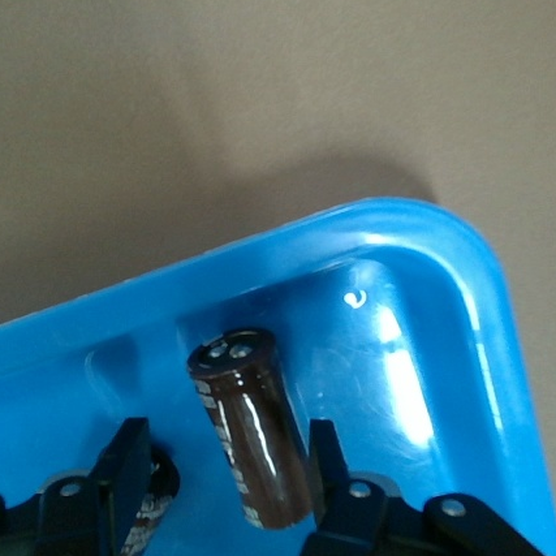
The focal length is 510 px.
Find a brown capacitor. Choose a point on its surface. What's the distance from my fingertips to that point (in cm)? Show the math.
Where the fingertips would meet: at (227, 463), depth ~ 16.4 cm
Brown capacitor: at (250, 431), depth ~ 15.1 cm
Ahead = object depth - fingertip depth = 15.1 - 16.4 = -1.3 cm
Right of the fingertips ~ 0.8 cm
Down from the fingertips ~ -1.5 cm
Distance = sqrt(ahead**2 + right**2 + down**2) = sqrt((-1.3)**2 + 0.8**2 + (-1.5)**2) = 2.1 cm
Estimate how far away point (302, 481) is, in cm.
16.2
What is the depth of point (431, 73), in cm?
15.1
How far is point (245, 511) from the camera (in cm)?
16.7
